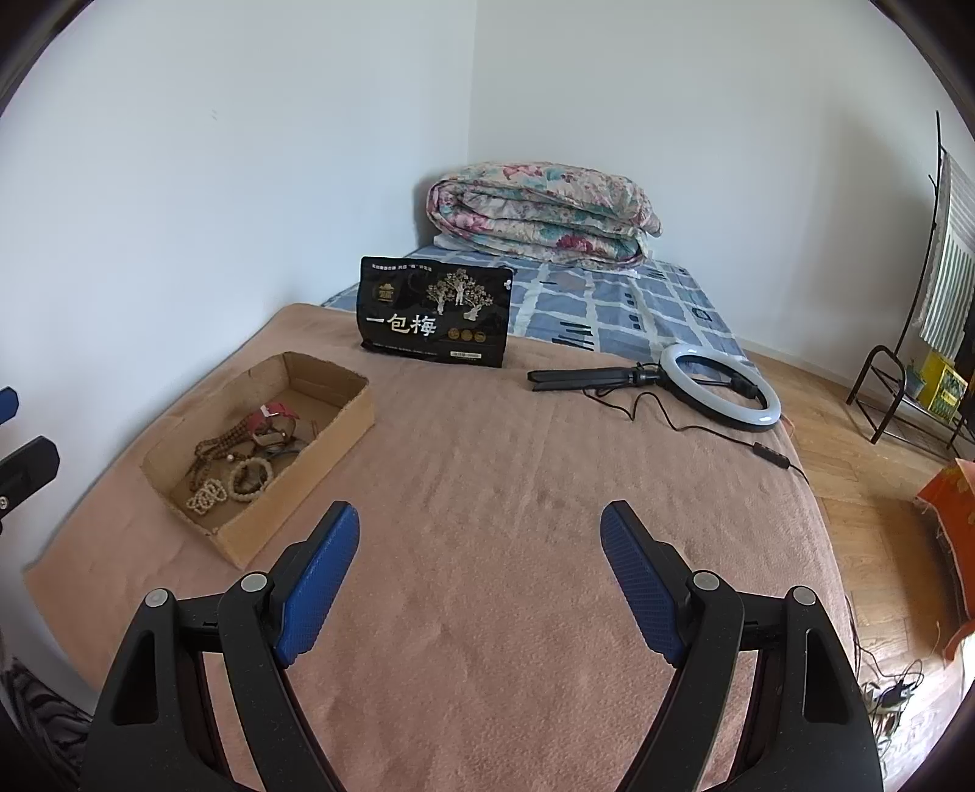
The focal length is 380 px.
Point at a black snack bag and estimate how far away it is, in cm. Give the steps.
Position in the image: (436, 311)
Endpoints: (427, 360), (437, 261)
Span in pixels = √((437 - 427)² + (360 - 261)²) = 100 px
True span ≈ 15.1 cm
Distance from the camera = focal length · true span / span in pixels = 380 · 15.1 / 100 = 57.4 cm
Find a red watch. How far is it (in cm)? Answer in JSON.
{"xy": [274, 413], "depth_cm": 36.5}
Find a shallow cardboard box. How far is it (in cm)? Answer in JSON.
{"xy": [341, 421], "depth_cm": 37.3}
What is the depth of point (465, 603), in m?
0.280
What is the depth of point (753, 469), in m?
0.414
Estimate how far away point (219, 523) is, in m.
0.303
